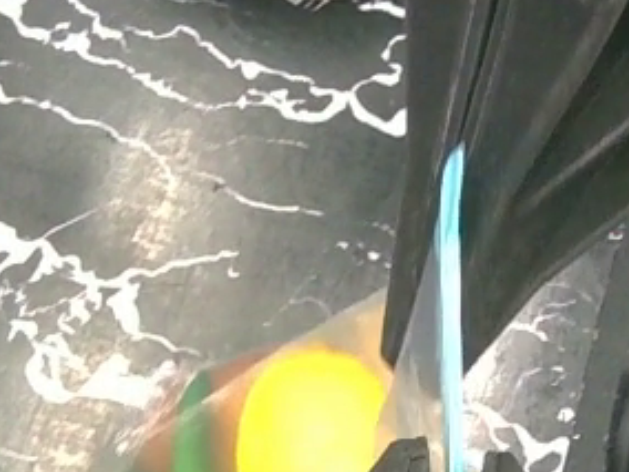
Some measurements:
The camera is separated from point x=526, y=457 by 15.3 inches.
Along the camera's viewing axis, point x=512, y=196 is 5.8 inches out.
The direct distance between point x=616, y=464 and point x=526, y=457 works out to 1.7 inches.
In camera coordinates, point x=466, y=258 has a depth of 6.0 inches.
The distance from point x=96, y=25 to point x=512, y=196 is 12.0 inches.
In camera coordinates, point x=616, y=464 has a depth of 15.6 inches.
The camera is separated from point x=293, y=271 by 15.8 inches.
The range from the camera to point x=607, y=125 is 6.2 inches.
